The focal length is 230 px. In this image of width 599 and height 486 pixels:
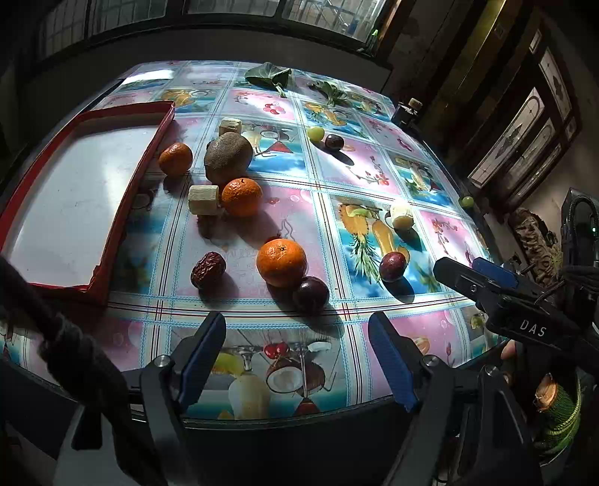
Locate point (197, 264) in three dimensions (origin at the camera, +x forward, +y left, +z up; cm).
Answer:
(15.2, 7.0, -0.8)

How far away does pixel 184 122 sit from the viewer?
264 mm

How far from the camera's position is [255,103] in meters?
0.336

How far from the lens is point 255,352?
0.462 ft

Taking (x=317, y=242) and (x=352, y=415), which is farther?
(x=317, y=242)

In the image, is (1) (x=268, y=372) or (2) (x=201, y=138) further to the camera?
(2) (x=201, y=138)

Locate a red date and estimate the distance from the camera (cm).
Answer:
(209, 269), 14.9 cm

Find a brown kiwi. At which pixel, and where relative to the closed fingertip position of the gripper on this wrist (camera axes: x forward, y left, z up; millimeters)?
(228, 159), offset (63, 62, 121)

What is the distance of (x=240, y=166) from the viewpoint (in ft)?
0.669

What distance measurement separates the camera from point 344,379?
145mm

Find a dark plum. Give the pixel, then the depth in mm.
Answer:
[310,295], 155 mm

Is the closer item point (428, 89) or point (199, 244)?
point (199, 244)

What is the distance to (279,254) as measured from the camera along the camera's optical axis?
0.155m

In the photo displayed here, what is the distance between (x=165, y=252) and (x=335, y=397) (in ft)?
0.553

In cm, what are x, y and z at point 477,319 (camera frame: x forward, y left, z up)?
(21.1, -22.2, -8.2)

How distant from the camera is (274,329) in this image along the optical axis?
0.154m

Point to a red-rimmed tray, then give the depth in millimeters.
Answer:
[124, 210], 148 millimeters

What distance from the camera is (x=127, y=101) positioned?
0.276 m

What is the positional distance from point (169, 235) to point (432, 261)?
0.278 m

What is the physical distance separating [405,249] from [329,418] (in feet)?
0.624

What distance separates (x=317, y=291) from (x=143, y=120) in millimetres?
338

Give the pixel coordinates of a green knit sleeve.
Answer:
(558, 414)
